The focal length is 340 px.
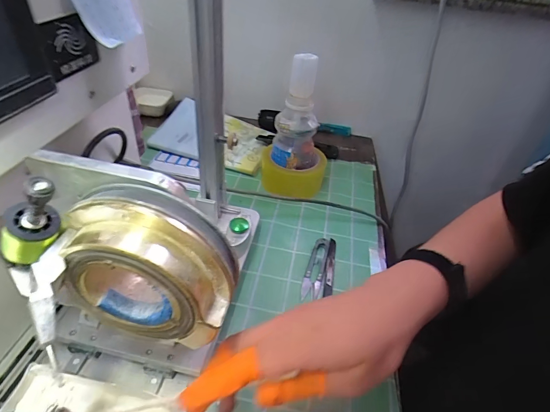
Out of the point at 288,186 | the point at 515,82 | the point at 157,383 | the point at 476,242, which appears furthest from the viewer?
the point at 515,82

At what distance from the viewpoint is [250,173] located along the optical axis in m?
0.571

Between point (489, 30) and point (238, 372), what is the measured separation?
64.7cm

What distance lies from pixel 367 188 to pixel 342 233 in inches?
4.80

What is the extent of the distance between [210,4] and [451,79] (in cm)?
49.1

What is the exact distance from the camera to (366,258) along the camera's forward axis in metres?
0.455

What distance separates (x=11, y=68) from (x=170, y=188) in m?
0.127

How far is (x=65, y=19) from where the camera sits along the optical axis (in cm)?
25.2

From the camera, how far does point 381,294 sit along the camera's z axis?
10.86 inches

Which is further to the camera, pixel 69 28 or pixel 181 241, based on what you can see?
pixel 69 28

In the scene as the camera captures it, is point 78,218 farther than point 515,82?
No

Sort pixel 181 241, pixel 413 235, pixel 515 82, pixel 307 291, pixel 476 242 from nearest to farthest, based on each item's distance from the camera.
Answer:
pixel 181 241 → pixel 476 242 → pixel 307 291 → pixel 515 82 → pixel 413 235

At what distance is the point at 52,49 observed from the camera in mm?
245

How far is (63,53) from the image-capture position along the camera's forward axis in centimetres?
25.5

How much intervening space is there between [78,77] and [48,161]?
99 millimetres

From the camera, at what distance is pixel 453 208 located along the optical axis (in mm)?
761

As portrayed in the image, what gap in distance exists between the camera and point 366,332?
0.773 ft

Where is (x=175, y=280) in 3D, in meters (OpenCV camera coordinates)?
(-0.057, 0.043, 0.194)

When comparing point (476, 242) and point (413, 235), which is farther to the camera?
point (413, 235)

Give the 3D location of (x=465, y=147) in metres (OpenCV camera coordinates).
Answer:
(0.393, -0.120, 0.704)

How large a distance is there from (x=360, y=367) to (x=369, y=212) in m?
0.313

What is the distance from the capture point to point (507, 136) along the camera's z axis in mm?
686

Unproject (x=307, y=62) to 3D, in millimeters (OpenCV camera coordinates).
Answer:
(42, -185, 440)
